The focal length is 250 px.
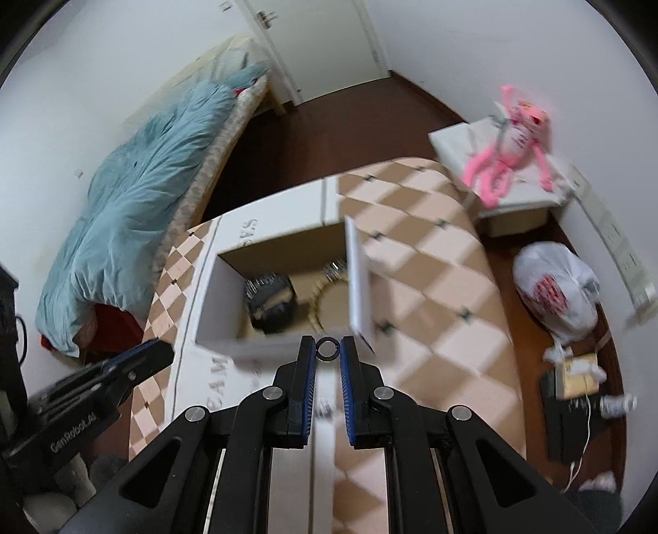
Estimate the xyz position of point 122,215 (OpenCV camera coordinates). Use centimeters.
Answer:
(-48.1, -14.9, 43.9)

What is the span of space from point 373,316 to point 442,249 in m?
0.11

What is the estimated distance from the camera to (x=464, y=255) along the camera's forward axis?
25.7 centimetres

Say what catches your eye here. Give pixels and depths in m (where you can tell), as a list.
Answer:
- white plastic bag (555, 291)
- pink plush toy (510, 148): 0.529 m
- dark closed ring (327, 348)

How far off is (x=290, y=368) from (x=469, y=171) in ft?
2.46

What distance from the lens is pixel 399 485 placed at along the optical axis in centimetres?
4.0

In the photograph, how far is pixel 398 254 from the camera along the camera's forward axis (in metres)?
0.29

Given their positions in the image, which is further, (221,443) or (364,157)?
(364,157)

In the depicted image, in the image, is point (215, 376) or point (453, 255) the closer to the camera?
point (453, 255)

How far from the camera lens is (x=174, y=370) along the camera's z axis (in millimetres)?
324

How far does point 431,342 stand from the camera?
0.747ft

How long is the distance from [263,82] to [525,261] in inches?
76.42

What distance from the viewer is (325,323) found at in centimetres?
27.8

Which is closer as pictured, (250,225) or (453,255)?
(453,255)

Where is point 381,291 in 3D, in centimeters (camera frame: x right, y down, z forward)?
(6.0, 1.3, 27.5)

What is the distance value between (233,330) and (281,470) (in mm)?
181

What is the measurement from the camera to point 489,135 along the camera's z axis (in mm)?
645

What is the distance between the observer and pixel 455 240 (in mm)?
271
